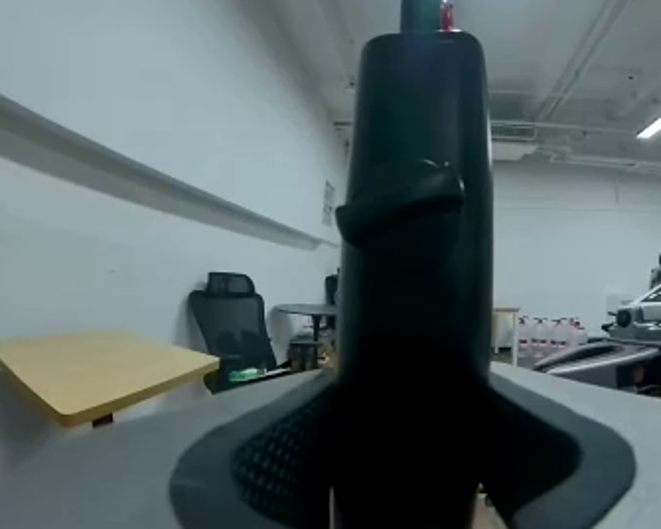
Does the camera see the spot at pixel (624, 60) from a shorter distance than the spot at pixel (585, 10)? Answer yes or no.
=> no
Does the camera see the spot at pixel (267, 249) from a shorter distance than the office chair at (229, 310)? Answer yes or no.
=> no
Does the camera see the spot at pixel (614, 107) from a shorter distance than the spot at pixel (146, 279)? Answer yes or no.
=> no
